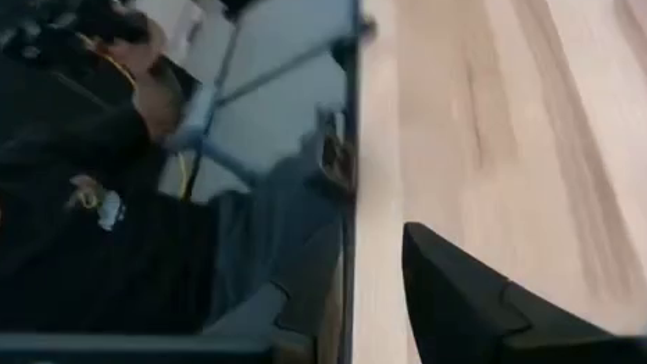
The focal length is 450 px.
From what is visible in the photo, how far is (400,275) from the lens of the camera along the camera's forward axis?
1.065 feet

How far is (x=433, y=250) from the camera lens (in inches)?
3.46

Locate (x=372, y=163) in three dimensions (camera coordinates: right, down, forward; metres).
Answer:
(0.044, -0.017, 0.395)

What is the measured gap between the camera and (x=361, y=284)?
0.343 m

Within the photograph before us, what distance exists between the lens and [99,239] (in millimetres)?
662

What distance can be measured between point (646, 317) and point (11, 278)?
67.2 centimetres

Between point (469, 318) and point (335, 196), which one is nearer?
point (469, 318)

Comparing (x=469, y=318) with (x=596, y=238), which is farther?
(x=596, y=238)

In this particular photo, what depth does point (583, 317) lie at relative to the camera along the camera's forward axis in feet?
0.782

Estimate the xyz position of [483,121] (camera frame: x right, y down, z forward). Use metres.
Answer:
(0.123, -0.046, 0.338)

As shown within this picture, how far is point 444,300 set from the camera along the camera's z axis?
0.076 m

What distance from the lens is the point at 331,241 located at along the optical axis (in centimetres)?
9.6

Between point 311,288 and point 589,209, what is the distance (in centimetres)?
24.8

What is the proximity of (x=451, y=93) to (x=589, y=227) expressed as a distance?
16.0cm

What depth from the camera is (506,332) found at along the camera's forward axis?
0.058 meters

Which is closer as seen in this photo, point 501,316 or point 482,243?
point 501,316

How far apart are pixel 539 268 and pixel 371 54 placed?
11.42 inches

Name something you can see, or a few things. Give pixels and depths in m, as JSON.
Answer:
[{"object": "person", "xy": [49, 259], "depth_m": 0.614}]
